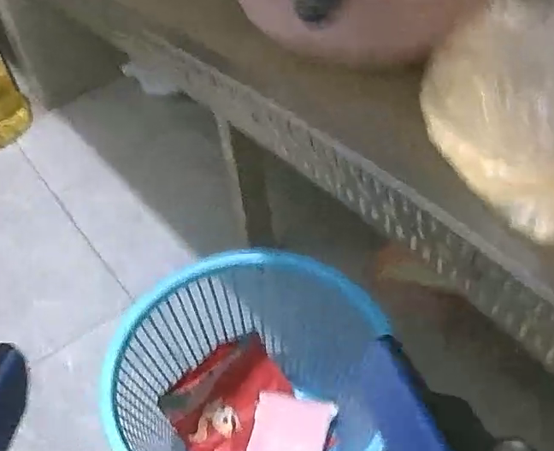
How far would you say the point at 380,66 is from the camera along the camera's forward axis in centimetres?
39.9

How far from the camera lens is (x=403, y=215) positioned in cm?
33.3

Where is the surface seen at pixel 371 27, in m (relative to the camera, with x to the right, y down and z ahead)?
(0.072, -0.141, 0.359)

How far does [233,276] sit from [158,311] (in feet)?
0.250

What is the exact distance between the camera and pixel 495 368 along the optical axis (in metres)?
0.586

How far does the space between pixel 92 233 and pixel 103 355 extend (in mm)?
232

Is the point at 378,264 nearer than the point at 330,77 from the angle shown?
No

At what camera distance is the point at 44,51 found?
960 mm

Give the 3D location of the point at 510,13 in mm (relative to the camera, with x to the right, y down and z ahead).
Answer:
(155, -132, 294)

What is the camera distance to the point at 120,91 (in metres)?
1.078

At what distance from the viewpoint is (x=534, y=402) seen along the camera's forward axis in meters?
0.549

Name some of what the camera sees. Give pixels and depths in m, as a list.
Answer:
- blue basket [151,335]: 0.462 m
- red snack bag [228,407]: 0.530 m

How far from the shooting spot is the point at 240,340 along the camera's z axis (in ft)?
1.751

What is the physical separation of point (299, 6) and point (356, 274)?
0.479 metres

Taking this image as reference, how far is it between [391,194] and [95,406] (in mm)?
478

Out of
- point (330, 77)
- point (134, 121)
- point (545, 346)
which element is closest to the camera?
point (545, 346)

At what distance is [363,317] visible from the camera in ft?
1.440

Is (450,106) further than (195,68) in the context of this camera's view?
No
